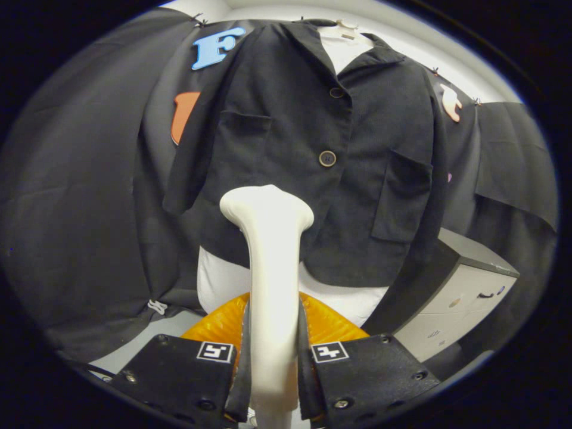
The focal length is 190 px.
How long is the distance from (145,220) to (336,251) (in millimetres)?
843

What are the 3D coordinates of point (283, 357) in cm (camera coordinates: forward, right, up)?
(7.8, 0.0, -9.2)

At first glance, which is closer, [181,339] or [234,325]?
[181,339]

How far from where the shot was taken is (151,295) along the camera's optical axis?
0.878 meters

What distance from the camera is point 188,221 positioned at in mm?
814

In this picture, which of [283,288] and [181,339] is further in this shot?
[283,288]

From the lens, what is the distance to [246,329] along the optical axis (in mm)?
87

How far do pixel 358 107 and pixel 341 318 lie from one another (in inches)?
11.42

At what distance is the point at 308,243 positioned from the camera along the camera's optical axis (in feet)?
0.802

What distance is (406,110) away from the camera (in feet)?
0.730

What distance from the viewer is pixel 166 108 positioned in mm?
546

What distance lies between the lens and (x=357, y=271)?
0.263 m

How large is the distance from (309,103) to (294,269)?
0.811 feet

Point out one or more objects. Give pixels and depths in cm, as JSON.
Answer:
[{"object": "white mannequin torso", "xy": [224, 280], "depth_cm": 26.2}, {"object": "black button-front jacket", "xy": [308, 137], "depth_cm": 23.7}, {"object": "larger patch pocket", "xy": [400, 196], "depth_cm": 24.6}, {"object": "white garment steamer", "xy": [269, 250], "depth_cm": 13.0}]

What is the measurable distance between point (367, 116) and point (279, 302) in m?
0.284

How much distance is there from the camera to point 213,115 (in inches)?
9.66

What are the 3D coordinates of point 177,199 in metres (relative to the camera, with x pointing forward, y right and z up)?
(0.269, -0.170, 0.027)

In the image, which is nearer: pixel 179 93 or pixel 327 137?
pixel 327 137
